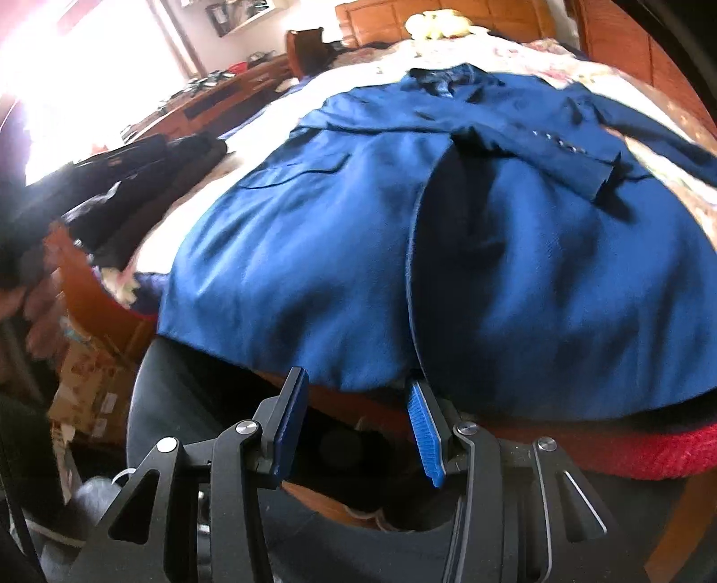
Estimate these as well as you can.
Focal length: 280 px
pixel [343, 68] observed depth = 96.2 cm.
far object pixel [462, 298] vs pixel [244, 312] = Pixel [244, 312].
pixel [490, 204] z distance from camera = 14.1 cm.
